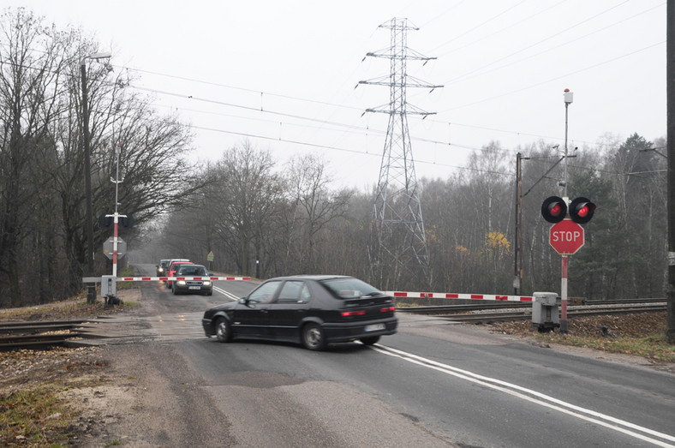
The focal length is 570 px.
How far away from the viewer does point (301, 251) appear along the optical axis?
185 ft

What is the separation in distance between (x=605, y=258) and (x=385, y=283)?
63.0 ft

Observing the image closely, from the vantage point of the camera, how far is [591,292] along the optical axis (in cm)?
4747

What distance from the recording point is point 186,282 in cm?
2864

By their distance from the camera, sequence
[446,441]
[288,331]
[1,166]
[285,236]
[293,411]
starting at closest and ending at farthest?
[446,441] < [293,411] < [288,331] < [1,166] < [285,236]

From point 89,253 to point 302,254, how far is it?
33.8m

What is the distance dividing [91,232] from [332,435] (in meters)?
19.3

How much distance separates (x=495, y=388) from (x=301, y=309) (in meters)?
4.29

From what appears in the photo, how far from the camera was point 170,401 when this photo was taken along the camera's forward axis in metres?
6.96

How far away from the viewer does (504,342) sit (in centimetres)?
1281

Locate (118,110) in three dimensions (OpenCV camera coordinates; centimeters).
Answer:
(-1351, -698, 3528)

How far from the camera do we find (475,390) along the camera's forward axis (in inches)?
301

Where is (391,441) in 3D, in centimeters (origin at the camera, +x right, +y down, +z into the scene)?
(51, 206, 540)

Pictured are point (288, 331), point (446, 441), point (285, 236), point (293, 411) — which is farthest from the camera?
point (285, 236)

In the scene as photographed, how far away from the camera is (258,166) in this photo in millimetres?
62156

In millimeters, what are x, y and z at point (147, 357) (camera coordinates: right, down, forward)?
(-3393, 2390, 10219)

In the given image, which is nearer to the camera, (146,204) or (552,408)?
(552,408)

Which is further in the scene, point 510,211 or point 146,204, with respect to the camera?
point 510,211

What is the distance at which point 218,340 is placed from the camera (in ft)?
40.9

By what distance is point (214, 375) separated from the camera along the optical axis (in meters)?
8.55

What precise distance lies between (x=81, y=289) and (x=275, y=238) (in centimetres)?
2850

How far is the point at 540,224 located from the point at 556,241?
46.4 m
